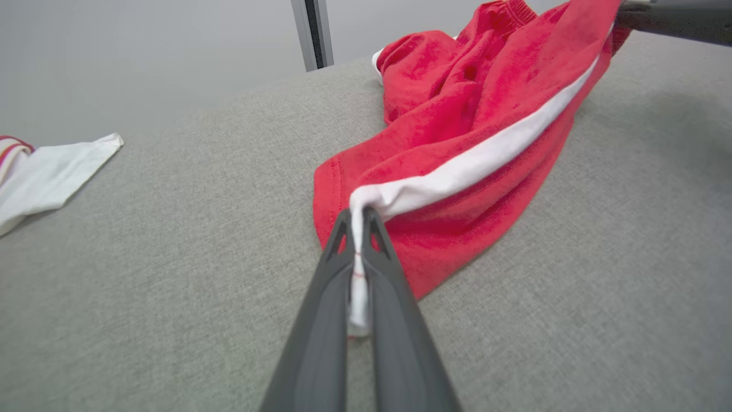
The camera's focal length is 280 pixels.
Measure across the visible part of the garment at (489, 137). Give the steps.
Physical span: about 13.5 cm
Opposite edges: (383, 76), (548, 171)
Span in pixels = sqrt((548 - 383)^2 + (171 - 76)^2) = 190 px
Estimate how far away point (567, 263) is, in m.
0.14
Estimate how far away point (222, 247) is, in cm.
15.3
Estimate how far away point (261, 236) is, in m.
0.16
